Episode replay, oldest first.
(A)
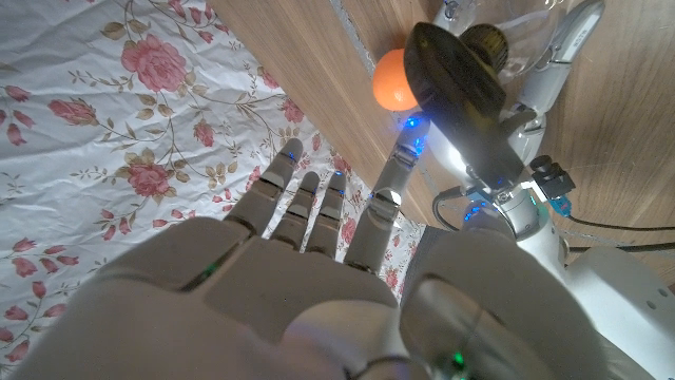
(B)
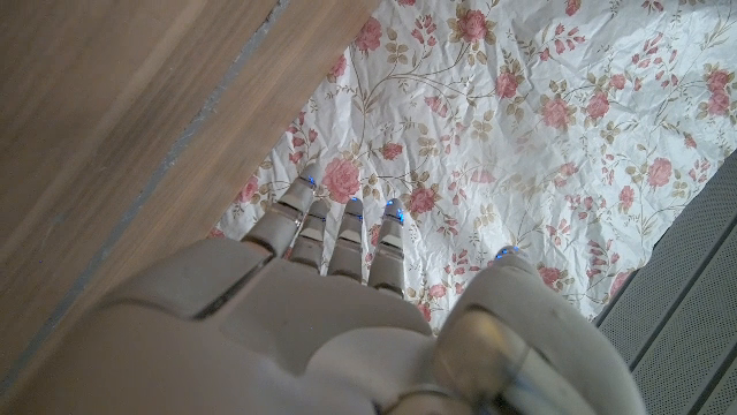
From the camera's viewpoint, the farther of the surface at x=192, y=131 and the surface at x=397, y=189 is the surface at x=397, y=189.
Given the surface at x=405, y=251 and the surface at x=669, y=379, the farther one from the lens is the surface at x=669, y=379.
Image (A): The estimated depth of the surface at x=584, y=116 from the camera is 11.4 inches.
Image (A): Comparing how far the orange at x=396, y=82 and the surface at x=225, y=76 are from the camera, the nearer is the orange at x=396, y=82.
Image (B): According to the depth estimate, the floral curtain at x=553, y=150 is 21.5 inches from the camera.
